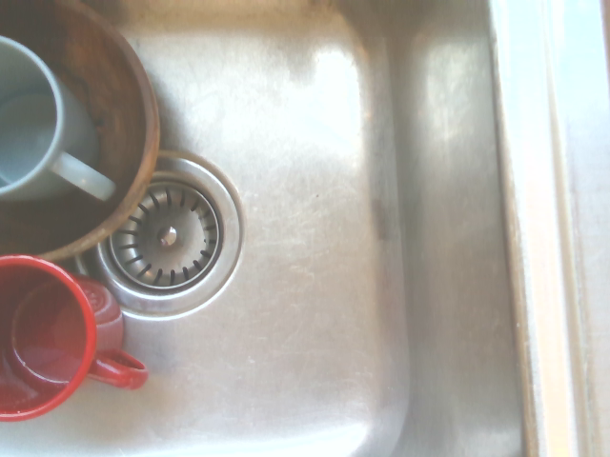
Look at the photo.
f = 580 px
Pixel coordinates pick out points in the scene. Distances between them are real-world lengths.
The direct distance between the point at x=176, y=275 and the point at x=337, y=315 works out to 12.4 cm.
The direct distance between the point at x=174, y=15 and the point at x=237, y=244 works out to 17.9 cm.
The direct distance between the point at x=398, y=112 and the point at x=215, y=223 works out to 15.7 cm.
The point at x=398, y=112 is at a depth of 41.4 cm.
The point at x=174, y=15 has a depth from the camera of 43.9 cm.
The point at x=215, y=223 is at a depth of 43.4 cm.
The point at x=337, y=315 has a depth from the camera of 43.2 cm.
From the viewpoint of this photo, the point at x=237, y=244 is 43.3 cm away.
